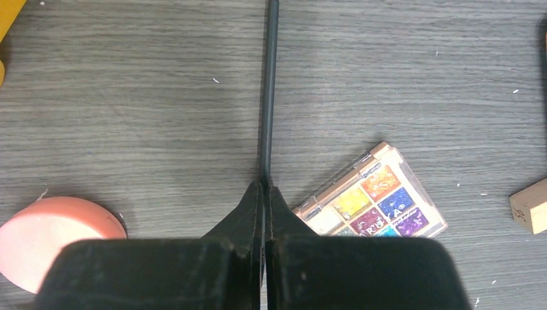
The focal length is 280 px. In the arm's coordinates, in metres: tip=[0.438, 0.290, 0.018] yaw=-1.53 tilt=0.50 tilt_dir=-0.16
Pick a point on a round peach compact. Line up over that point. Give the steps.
Round peach compact: at (59, 221)
Spot straight below the gripper: (263, 189)
Offset right in the image ≈ -0.096 m
Offset up in the image ≈ -0.001 m
Image right, in the arm's axes = (cos(yaw), sin(yaw)) = (cos(-1.53), sin(-1.53)) = (0.041, -0.999)
Image up, in the arm's axes = (-sin(yaw), cos(yaw)) = (0.999, 0.041)
Move = offset right × image right + offset up × image up = -0.096 × (0.041, -0.999) + (-0.001) × (0.999, 0.041) = (-0.005, 0.096) m
Target = tip + move = (0.438, 0.290) + (-0.005, 0.096) = (0.433, 0.386) m
Length of the move = √((-0.005)² + 0.096²) = 0.096 m
Already lined up (within 0.02 m)? 0.096 ≥ 0.02, so no
